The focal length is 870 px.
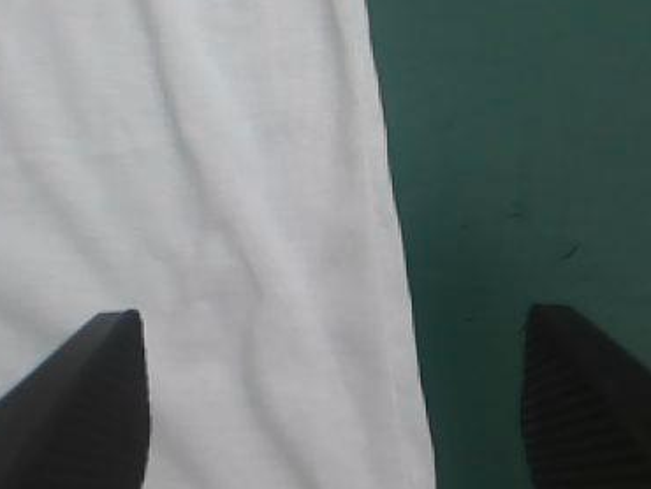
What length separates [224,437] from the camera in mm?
335

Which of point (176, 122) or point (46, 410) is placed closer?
point (46, 410)

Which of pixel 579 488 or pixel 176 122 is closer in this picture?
pixel 579 488

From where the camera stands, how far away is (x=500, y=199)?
0.329 m

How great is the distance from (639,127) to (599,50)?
3.3 cm

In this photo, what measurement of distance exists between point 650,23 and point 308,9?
129 mm

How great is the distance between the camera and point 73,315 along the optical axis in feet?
1.118

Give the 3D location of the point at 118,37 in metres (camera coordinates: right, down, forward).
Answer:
(-0.082, -0.082, 0.339)

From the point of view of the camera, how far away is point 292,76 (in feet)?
1.092

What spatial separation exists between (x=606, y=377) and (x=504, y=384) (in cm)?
23.6

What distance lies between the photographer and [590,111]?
32.6cm

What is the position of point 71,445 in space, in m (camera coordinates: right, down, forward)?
(-0.027, 0.021, 0.094)

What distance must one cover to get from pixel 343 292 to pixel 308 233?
26mm

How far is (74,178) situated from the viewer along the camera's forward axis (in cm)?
34.1

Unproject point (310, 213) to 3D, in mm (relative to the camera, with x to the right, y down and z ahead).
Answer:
(-6, -12, 331)

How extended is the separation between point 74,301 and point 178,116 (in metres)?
0.082

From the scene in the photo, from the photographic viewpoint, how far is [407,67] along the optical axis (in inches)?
13.10

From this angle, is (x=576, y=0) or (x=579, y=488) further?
(x=576, y=0)

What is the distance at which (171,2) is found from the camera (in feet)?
1.099

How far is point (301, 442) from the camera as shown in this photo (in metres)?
0.332
